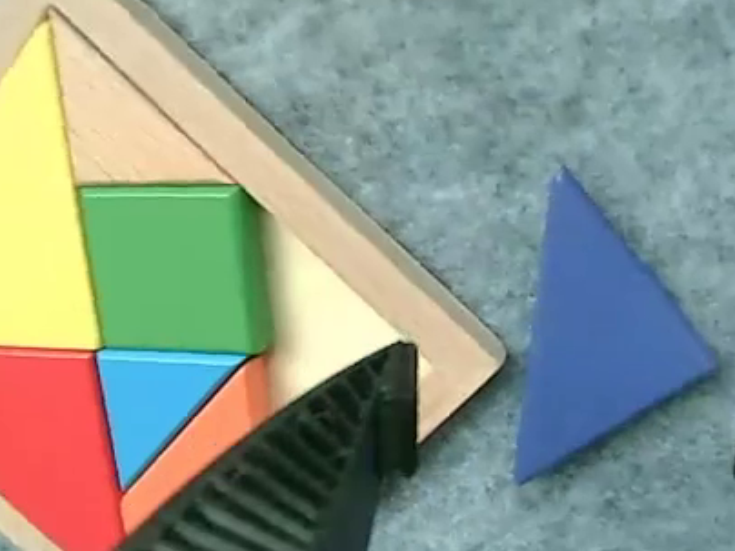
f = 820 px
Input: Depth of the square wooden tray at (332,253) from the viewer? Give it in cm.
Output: 16.2 centimeters
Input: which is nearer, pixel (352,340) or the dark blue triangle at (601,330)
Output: The dark blue triangle at (601,330)
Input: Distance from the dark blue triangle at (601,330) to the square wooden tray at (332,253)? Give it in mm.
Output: 53 millimeters
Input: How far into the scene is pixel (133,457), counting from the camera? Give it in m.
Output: 0.189 meters
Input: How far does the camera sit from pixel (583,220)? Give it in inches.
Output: 5.5 inches
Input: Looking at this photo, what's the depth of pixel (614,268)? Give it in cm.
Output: 14.1 centimeters
